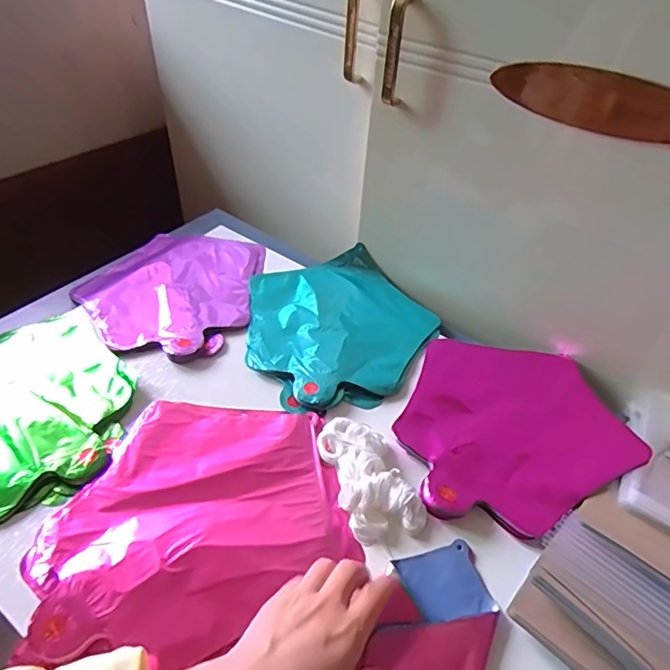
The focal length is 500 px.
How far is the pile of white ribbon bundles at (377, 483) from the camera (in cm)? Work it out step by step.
Edge pixels: (351, 419), (410, 535)
Real span ≈ 11.7 cm
Span in pixels = √((410 − 351)² + (535 − 419)²) = 130 px
Depth = focal length × real span ÷ span in pixels = 500 × 11.7 ÷ 130 = 45.0 cm
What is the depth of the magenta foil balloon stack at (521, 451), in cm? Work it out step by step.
Edge pixels: (400, 443), (646, 443)
Real span ≈ 25.0 cm
Span in pixels = 646 − 400 = 246 px
Depth = focal length × real span ÷ span in pixels = 500 × 25.0 ÷ 246 = 50.8 cm
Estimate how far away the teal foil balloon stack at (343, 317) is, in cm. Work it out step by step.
Edge pixels: (247, 327), (439, 327)
Real span ≈ 23.1 cm
Span in pixels = 439 − 247 = 192 px
Depth = focal length × real span ÷ span in pixels = 500 × 23.1 ÷ 192 = 60.2 cm
